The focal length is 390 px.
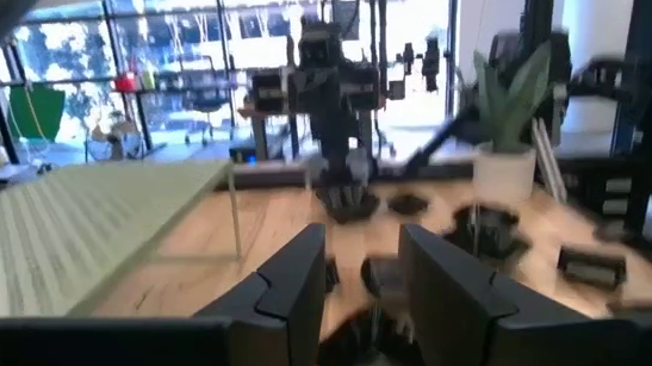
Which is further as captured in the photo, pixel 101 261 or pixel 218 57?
pixel 218 57

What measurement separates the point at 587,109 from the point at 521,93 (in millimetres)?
3990

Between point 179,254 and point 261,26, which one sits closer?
point 179,254

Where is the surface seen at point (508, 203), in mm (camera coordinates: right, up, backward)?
(299, -33, -629)

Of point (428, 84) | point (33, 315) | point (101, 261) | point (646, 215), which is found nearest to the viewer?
point (33, 315)

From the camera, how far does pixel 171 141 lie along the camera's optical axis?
13.418 ft

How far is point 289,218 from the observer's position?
626 mm

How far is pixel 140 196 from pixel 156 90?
4.056 meters

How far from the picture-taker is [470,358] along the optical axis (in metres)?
0.066

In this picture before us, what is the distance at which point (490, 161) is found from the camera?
0.624 meters

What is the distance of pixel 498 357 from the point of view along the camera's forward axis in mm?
57

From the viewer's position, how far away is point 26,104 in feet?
12.995

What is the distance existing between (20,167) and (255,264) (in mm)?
4334

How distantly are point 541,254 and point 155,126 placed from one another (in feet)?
13.749

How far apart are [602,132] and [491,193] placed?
12.968ft

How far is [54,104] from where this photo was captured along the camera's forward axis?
3981 millimetres

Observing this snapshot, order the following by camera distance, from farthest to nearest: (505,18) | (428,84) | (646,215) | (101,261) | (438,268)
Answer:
(505,18) > (428,84) > (646,215) > (101,261) > (438,268)

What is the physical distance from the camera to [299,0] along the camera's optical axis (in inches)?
147.59

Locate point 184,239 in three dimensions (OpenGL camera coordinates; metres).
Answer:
(-0.212, -0.084, -0.581)

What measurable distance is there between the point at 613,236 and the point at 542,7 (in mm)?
393

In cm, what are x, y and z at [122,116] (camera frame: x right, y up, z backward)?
(-211.7, 69.5, -399.4)

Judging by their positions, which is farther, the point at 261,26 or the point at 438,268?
the point at 261,26

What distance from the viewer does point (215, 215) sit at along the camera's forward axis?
65.8 centimetres
